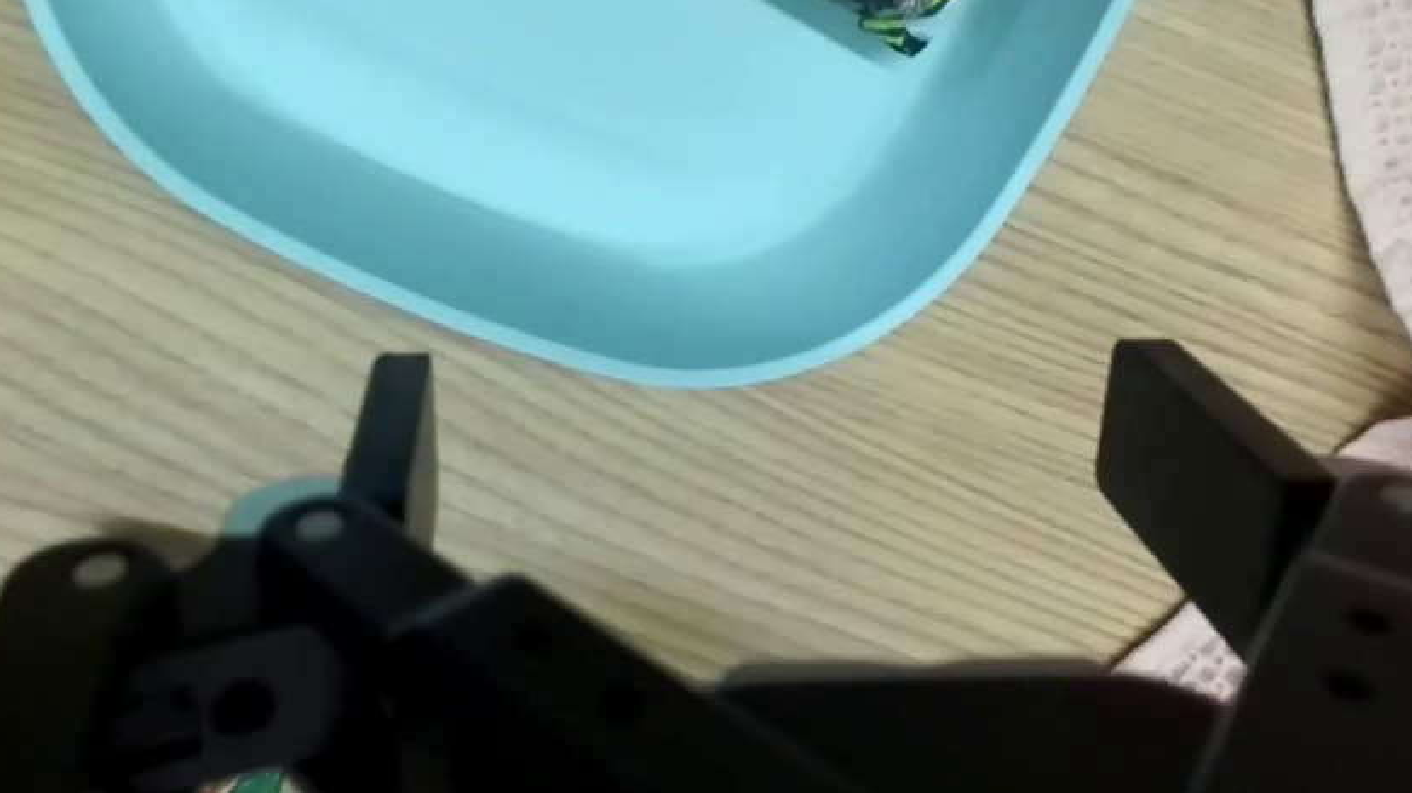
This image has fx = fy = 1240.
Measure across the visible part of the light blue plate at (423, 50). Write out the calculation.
True size ≈ 18.2 cm
Edge pixels: (28, 0), (1105, 49)
Apparent size = √((1105 − 28)² + (49 − 0)²) = 1078 px
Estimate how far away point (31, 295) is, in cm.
24.0
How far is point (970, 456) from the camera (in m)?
0.271
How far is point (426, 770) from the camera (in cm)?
9.4
